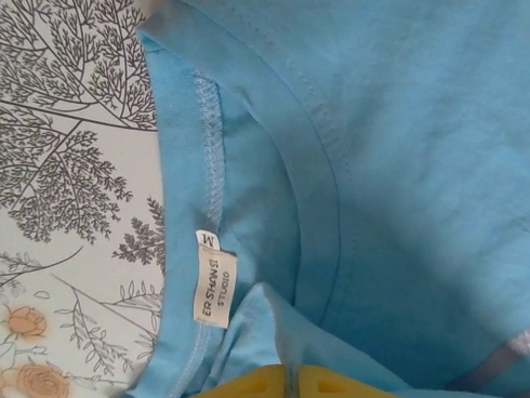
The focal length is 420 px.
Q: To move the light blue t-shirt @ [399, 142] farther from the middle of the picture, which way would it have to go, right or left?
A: right
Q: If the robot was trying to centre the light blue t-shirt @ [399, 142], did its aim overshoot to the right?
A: no
